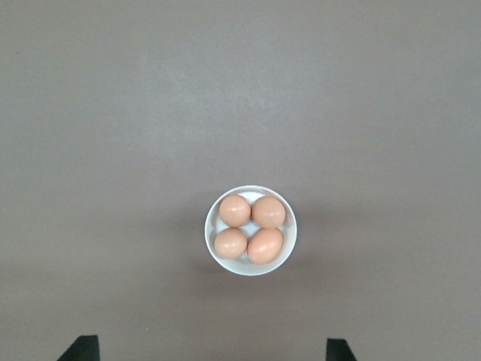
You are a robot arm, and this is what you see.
**Question:** If a lid made to fit the topmost egg at column 235, row 206 were put over the white bowl at column 242, row 266, would it be too small?
Options: no | yes
**Answer:** yes

**Question:** Two boxes are each made to snugly fit one item, the white bowl at column 242, row 266 or the small oval orange-brown egg at column 264, row 246. Which box is made for the small oval orange-brown egg at column 264, row 246, the smaller box or the bigger box?
Options: the bigger box | the smaller box
**Answer:** the smaller box

